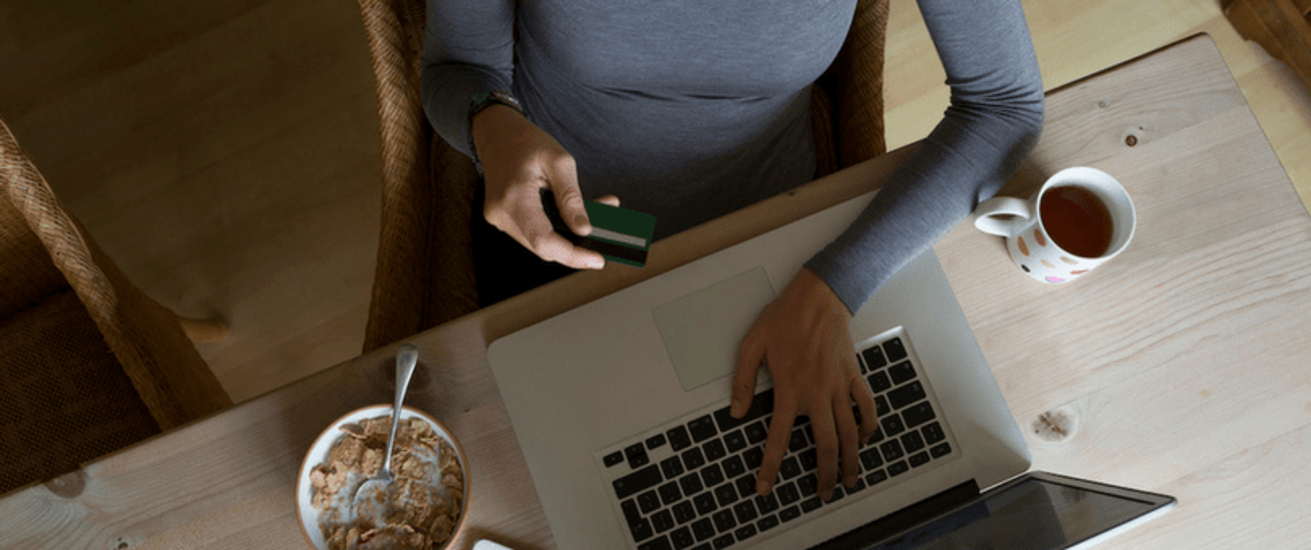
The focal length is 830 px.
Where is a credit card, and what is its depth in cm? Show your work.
Position in the image: (607, 230)
Edges: (543, 207), (649, 245)
Span in the image = √((649 - 543)² + (245 - 207)²) = 113 px
Actual span ≈ 8.2 cm
Distance = focal length · actual span / span in the image = 830 · 8.2 / 113 = 60.2 cm
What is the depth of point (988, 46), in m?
0.637
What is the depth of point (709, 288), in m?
0.660
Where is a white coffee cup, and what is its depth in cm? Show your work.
Position in the image: (1062, 224)
Edges: (976, 227), (1135, 212)
Span in the image = √((1135 - 976)² + (227 - 212)²) = 160 px
Actual span ≈ 12.1 cm
Distance = focal length · actual span / span in the image = 830 · 12.1 / 160 = 62.8 cm
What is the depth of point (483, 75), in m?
0.725
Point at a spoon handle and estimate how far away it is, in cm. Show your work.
Position in the image: (402, 387)
Edges: (387, 476), (410, 345)
Span in the image = √((410 - 387)² + (476 - 345)²) = 133 px
Actual span ≈ 9.9 cm
Distance = focal length · actual span / span in the image = 830 · 9.9 / 133 = 61.8 cm
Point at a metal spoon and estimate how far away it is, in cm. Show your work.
Position in the image: (382, 481)
Edges: (369, 520), (411, 346)
Span in the image = √((411 - 369)² + (520 - 346)²) = 179 px
Actual span ≈ 12.9 cm
Distance = focal length · actual span / span in the image = 830 · 12.9 / 179 = 59.8 cm
